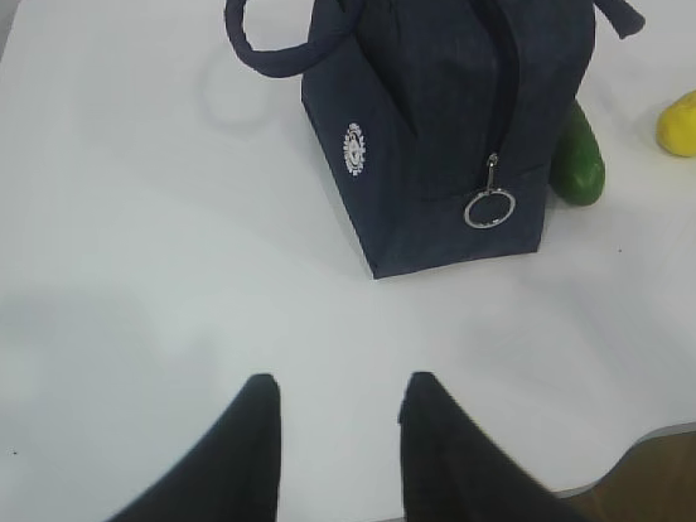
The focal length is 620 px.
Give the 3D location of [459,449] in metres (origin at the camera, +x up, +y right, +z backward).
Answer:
(-0.027, 0.016, -0.089)

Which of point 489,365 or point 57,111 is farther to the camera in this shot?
point 57,111

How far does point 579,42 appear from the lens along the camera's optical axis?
335 mm

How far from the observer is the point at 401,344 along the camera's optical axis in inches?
16.56

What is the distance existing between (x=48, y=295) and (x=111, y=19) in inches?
13.86

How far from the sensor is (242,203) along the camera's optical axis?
499 mm

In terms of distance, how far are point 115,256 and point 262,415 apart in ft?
1.337

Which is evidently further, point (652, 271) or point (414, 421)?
point (652, 271)

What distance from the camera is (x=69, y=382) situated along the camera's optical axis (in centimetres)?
40.8

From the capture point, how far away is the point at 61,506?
36.2cm

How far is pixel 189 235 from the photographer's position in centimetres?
48.1

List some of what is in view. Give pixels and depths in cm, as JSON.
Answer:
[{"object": "cut-out", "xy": [657, 434], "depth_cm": 38.4}, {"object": "bag", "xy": [430, 97], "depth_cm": 32.9}]

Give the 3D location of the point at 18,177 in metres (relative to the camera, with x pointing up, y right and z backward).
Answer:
(0.071, -0.279, -0.521)

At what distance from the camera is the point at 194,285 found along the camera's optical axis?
45.2 cm

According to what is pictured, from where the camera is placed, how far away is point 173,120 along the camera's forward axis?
1.838 ft

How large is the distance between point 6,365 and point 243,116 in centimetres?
28.3

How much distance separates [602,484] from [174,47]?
0.539 m
